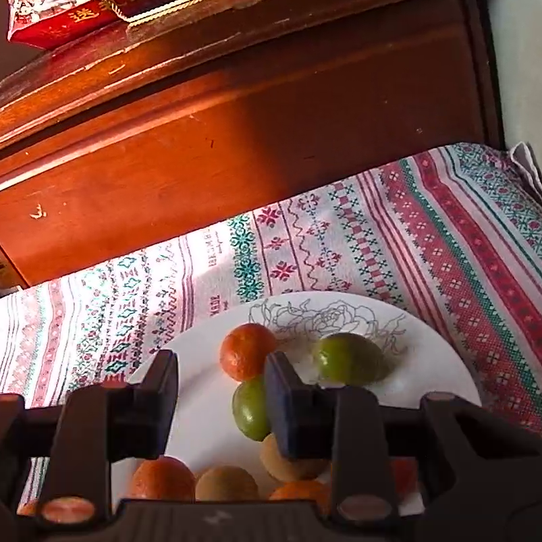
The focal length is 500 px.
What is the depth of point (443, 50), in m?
0.318
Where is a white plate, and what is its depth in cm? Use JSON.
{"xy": [206, 438], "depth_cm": 25.5}
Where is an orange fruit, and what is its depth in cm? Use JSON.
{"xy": [243, 349], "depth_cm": 26.6}
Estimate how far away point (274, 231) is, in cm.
37.8
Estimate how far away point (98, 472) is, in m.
0.066
